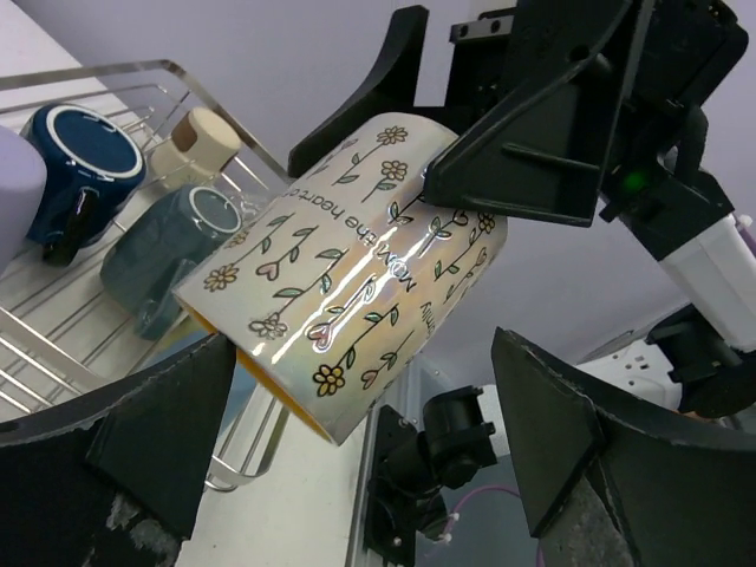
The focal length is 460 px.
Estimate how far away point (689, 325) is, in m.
0.456
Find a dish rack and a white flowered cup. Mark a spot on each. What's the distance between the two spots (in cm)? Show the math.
Dish rack: pixel (90, 349), depth ≈ 37.4 cm
White flowered cup: pixel (328, 289), depth ≈ 14.6 cm
Difference across the image ≈ 23.0 cm
Depth difference = 37.4 - 14.6 = 22.8 cm
Distance = √(difference across the image² + depth difference²) = √(23.0² + 22.8²) = 32.4 cm
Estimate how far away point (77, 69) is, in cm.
39.6
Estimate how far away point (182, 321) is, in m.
0.379
